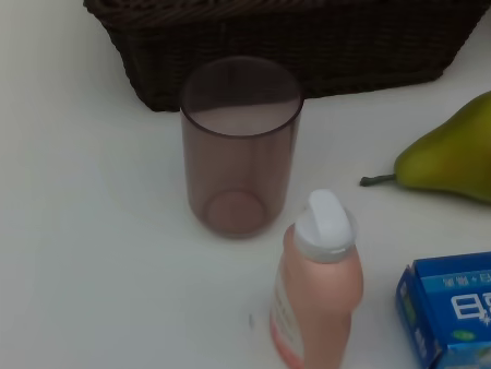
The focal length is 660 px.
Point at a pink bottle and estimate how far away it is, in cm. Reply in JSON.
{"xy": [315, 289], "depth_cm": 25.5}
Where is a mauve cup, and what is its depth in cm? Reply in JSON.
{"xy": [242, 147], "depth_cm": 29.6}
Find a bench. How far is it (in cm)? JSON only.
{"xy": [13, 273], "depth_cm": 35.1}
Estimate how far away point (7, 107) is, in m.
0.42
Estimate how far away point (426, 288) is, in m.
0.29
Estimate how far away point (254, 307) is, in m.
0.34
